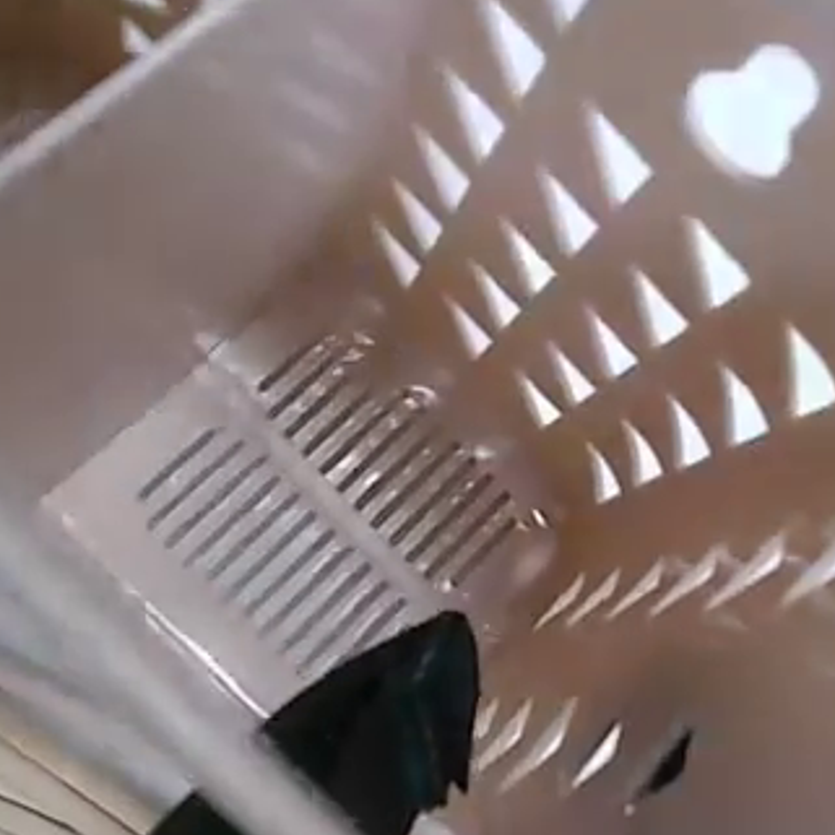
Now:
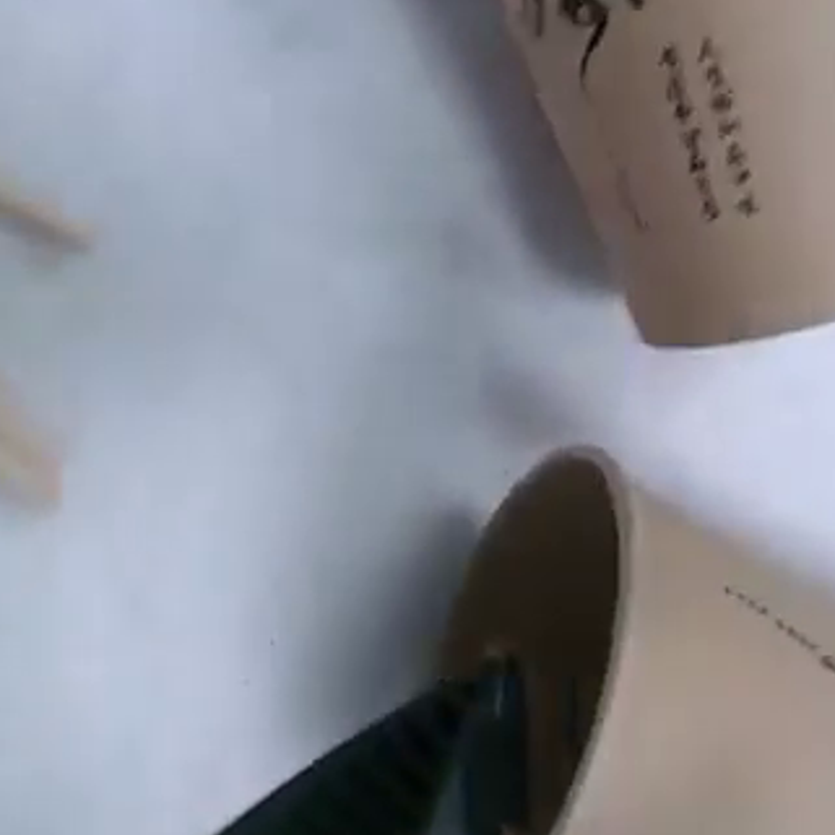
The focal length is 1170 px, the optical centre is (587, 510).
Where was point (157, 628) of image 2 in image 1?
out of view
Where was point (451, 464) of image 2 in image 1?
out of view
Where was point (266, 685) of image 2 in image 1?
out of view
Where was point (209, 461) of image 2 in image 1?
out of view
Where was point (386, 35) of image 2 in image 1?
out of view
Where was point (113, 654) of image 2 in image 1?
out of view
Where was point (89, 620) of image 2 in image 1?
out of view
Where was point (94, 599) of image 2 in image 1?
out of view
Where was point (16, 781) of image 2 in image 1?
out of view
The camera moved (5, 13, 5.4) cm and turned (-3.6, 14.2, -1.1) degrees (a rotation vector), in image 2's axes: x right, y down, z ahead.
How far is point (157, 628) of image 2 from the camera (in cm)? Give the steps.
Same point in image 1: out of view, so can't triangulate
Estimated depth ~ 20.3 cm
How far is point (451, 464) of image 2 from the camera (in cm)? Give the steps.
Same point in image 1: out of view, so can't triangulate
Estimated depth ~ 21.2 cm
